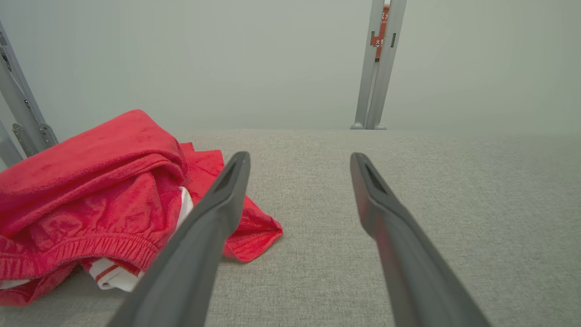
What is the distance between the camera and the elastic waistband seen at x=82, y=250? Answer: 15.9 cm
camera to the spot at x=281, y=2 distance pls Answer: 57.4 cm
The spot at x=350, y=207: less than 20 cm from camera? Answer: no
